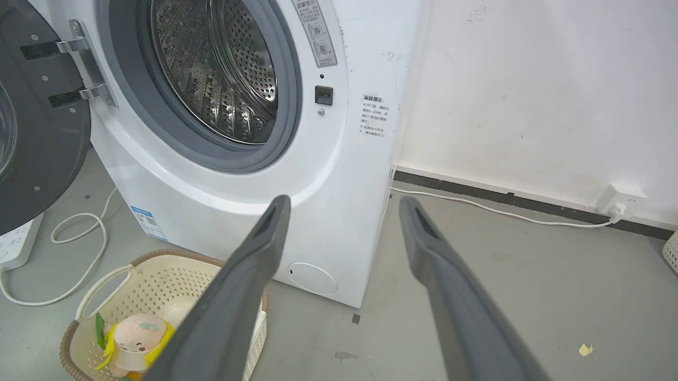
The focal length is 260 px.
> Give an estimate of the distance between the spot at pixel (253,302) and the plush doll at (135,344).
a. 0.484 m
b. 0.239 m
a.
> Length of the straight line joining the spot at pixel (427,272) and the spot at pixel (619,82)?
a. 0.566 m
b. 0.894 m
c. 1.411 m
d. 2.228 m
b.
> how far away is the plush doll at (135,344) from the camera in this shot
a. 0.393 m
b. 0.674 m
a.
